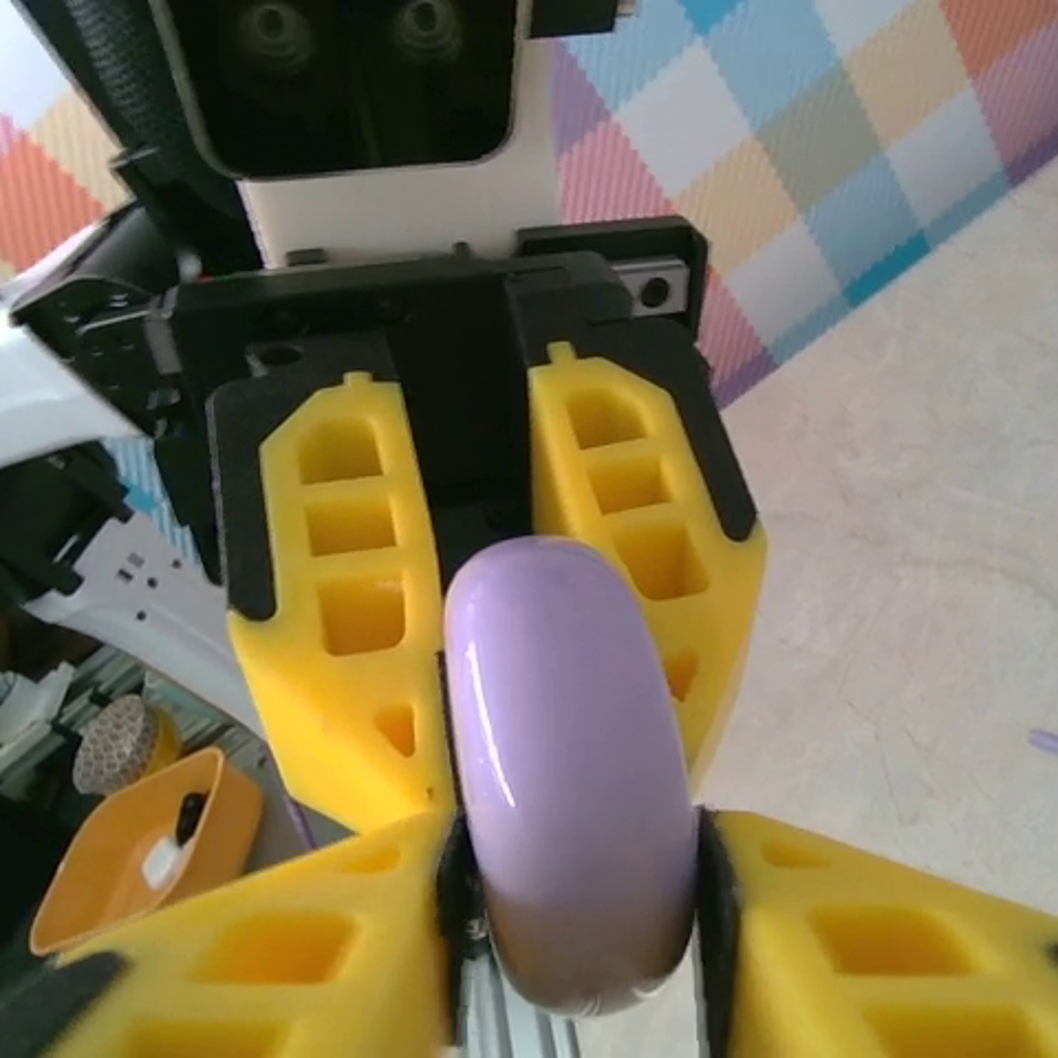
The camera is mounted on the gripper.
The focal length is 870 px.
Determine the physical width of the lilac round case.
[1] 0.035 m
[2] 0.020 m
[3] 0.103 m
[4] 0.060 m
2
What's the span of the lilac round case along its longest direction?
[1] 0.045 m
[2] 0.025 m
1
